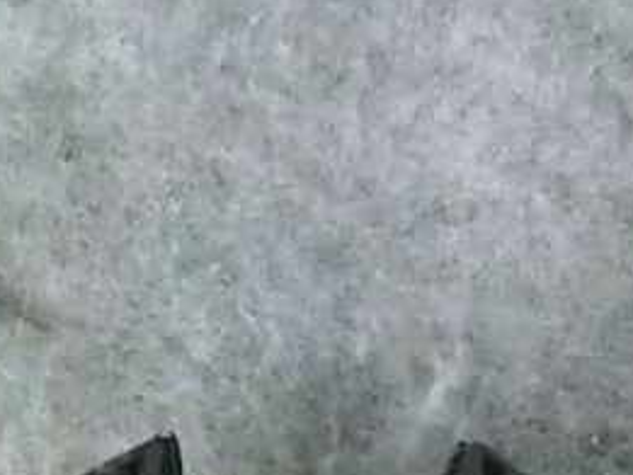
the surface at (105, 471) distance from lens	11.6 centimetres
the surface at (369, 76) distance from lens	15.9 centimetres
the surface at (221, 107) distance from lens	15.8 centimetres
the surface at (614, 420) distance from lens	15.1 centimetres
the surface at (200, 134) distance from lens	15.7 centimetres
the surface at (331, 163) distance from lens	15.7 centimetres
